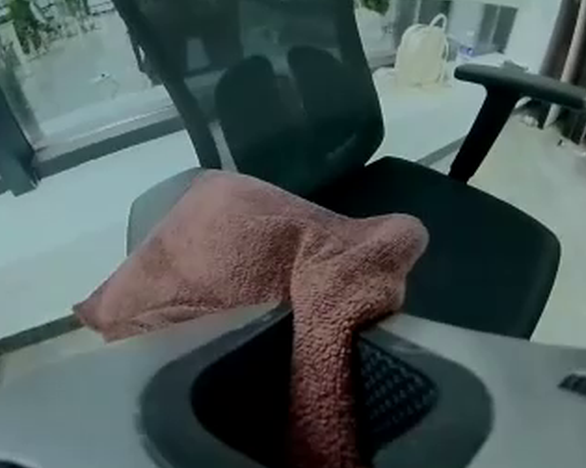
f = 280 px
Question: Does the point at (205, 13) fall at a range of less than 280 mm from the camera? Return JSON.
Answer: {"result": false}

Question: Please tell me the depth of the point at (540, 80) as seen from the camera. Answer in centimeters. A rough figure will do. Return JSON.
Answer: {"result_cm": 33}

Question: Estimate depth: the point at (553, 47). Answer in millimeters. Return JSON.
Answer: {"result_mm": 1197}

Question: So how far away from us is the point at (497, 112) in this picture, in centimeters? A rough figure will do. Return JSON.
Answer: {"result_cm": 42}

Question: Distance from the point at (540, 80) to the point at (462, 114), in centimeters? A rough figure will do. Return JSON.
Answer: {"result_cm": 89}

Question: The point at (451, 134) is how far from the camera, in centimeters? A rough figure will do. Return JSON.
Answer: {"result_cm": 117}

